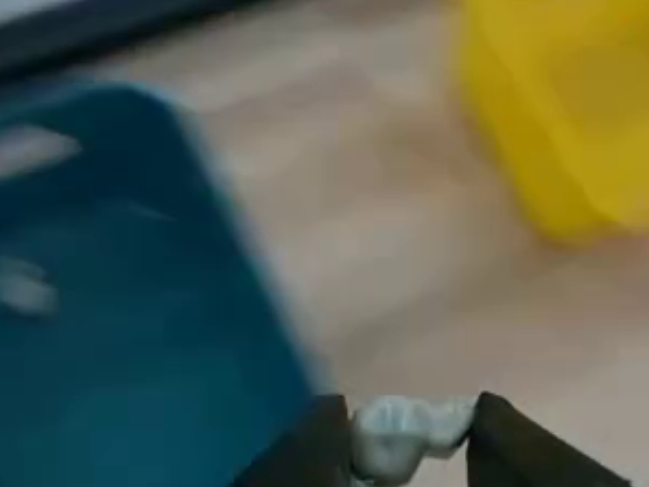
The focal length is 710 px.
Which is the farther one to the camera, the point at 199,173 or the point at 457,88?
the point at 457,88

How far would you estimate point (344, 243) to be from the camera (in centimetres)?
25.7

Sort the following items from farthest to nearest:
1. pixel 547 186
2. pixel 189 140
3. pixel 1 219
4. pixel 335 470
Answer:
1. pixel 547 186
2. pixel 1 219
3. pixel 189 140
4. pixel 335 470

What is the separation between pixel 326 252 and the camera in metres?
0.26

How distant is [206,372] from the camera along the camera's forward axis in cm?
23.2

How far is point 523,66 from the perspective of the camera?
23.4 centimetres

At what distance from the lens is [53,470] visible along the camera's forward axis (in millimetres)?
216

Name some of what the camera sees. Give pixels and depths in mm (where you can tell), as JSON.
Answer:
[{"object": "small pale trinket", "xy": [396, 433]}, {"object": "teal bin", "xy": [77, 352], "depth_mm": 230}]

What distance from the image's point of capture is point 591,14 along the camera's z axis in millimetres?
299

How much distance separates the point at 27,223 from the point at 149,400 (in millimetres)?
70

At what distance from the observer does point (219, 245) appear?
0.752ft

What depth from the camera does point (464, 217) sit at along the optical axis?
0.27 meters

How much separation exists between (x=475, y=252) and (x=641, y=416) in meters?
0.08

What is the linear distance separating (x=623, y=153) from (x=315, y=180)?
0.409 feet

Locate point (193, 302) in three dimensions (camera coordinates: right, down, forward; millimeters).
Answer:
(-44, 20, 239)

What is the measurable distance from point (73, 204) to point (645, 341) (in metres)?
0.21

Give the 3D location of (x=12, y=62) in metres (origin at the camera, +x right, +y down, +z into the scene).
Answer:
(-0.108, -0.062, 0.254)

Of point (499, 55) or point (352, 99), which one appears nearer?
point (499, 55)
